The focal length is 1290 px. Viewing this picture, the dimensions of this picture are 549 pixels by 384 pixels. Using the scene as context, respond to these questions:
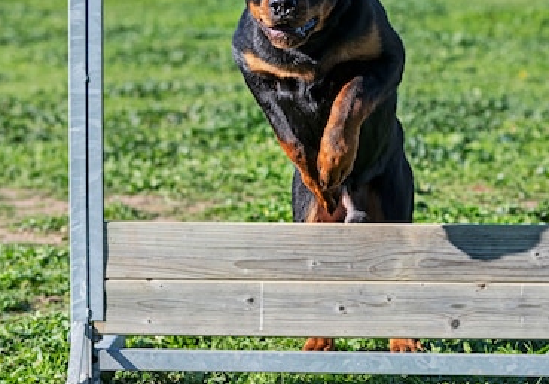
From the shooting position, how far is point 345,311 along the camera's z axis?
4.72 metres

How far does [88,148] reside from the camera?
4.71 meters

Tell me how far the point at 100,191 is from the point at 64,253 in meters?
2.75

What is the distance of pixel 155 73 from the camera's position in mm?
15481

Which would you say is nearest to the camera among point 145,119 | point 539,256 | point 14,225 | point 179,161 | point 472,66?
point 539,256

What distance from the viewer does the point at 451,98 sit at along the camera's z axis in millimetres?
12886

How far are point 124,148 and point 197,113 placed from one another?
166 centimetres

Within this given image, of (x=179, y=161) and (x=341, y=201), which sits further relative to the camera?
(x=179, y=161)

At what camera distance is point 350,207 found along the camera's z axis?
5.44m

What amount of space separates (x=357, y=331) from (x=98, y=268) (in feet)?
3.19

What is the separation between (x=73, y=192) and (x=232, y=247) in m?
0.61

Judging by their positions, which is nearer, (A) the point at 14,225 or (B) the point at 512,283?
(B) the point at 512,283

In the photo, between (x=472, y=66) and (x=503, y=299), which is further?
(x=472, y=66)

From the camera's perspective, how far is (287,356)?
4690mm

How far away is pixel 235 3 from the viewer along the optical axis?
22.2 meters

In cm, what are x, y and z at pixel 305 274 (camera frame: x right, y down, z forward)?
(11, 30, 474)

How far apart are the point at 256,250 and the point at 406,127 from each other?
6.65 metres

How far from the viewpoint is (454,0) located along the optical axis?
887 inches

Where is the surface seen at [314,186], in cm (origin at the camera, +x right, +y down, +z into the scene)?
(16, -2, 518)

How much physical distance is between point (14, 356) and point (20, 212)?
3277 millimetres

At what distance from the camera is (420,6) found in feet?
68.6

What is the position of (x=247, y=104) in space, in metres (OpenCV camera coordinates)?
(-0.26, -0.83, 12.37)

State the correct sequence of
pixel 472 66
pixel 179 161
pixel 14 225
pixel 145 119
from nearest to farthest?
pixel 14 225
pixel 179 161
pixel 145 119
pixel 472 66
